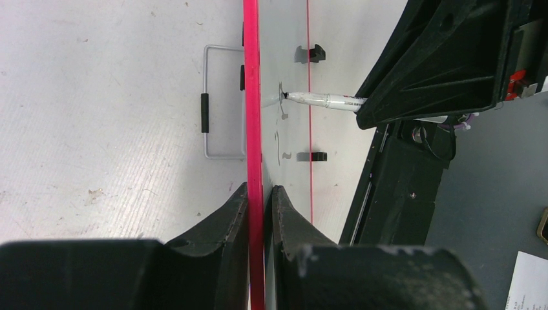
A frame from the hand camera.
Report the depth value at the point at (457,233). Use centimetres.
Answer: 52.1 centimetres.
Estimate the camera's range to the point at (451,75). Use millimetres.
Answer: The camera is 162 millimetres from the point at (451,75).
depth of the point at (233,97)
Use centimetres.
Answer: Somewhere near 39.0 centimetres.
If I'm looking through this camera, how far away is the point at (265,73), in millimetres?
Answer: Its depth is about 127 millimetres.
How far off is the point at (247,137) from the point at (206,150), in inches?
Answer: Looks like 10.9 inches.
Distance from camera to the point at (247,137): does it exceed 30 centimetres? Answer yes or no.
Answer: No
